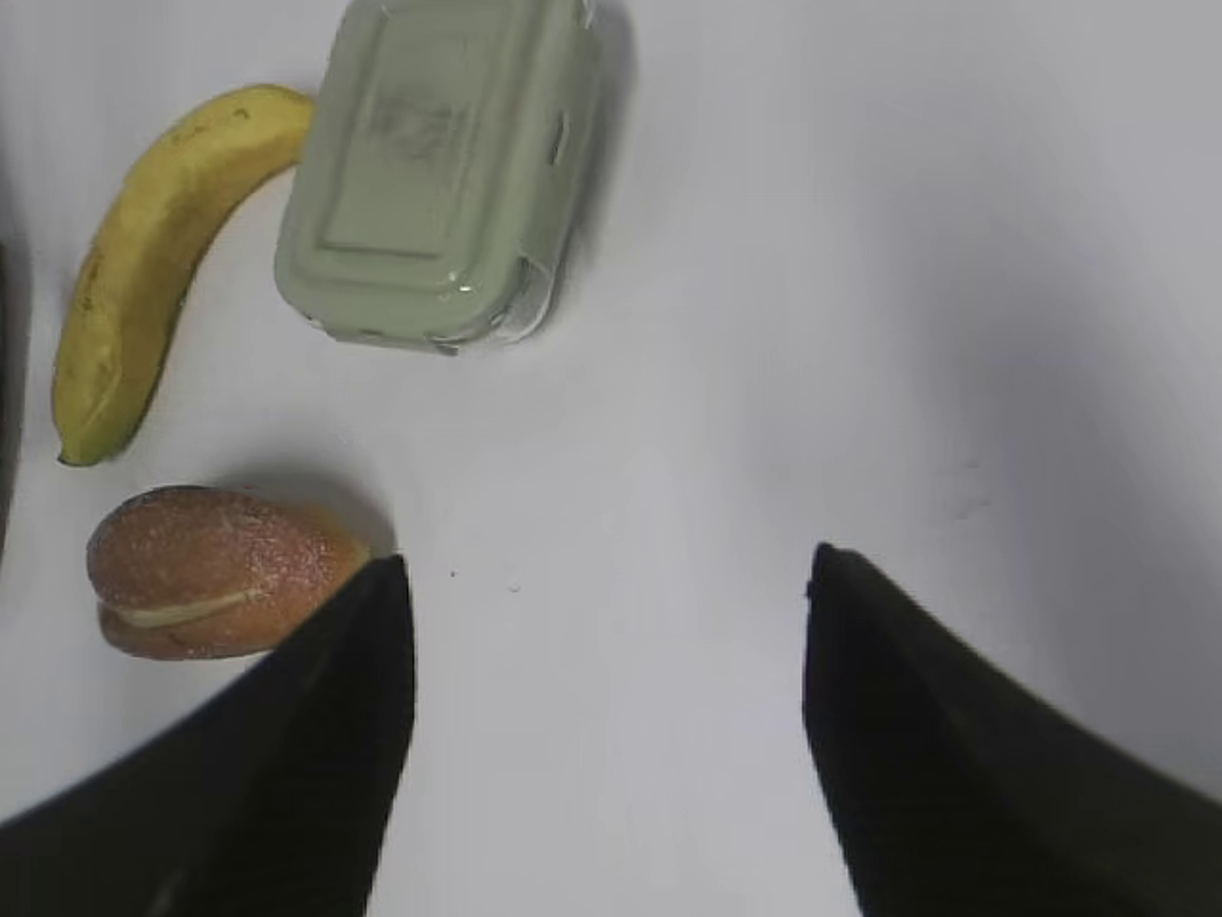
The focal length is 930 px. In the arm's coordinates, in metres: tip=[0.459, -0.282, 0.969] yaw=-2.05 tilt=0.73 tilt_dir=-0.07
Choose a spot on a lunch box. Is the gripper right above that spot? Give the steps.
Lunch box: pixel (442, 161)
Where the gripper would land: (796, 631)
Error right in the picture ≈ -0.104 m
Error up in the picture ≈ 0.156 m
Picture right, in the arm's axes = (cos(yaw), sin(yaw)) = (cos(-2.05), sin(-2.05)) = (-0.461, -0.887)
Picture up, in the arm's axes = (-sin(yaw), cos(yaw)) = (0.887, -0.461)
Move = error right * picture right + error up * picture up = -0.104 * (-0.461, -0.887) + 0.156 * (0.887, -0.461) = (0.186, 0.020) m
Target = tip + move = (0.459, -0.282) + (0.186, 0.020) = (0.645, -0.262) m
Distance to move = sqrt(0.186^2 + 0.020^2) = 0.187 m
Lined up (within 0.02 m)? 0.187 >= 0.02, so no
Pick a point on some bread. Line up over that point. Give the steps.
Bread: pixel (212, 570)
Where the gripper would land: (796, 631)
Error right in the picture ≈ -0.190 m
Error up in the picture ≈ 0.023 m
Picture right, in the arm's axes = (cos(yaw), sin(yaw)) = (cos(-2.05), sin(-2.05)) = (-0.461, -0.887)
Picture up, in the arm's axes = (-sin(yaw), cos(yaw)) = (0.887, -0.461)
Move = error right * picture right + error up * picture up = -0.190 * (-0.461, -0.887) + 0.023 * (0.887, -0.461) = (0.108, 0.158) m
Target = tip + move = (0.459, -0.282) + (0.108, 0.158) = (0.567, -0.124) m
Distance to move = sqrt(0.108^2 + 0.158^2) = 0.191 m
Lined up already (within 0.02 m)? 0.191 >= 0.02, so no
